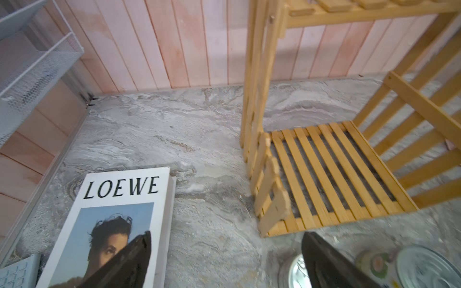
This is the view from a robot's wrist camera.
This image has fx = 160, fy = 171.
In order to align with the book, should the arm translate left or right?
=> Left.
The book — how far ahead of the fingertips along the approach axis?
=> 0.147 m.
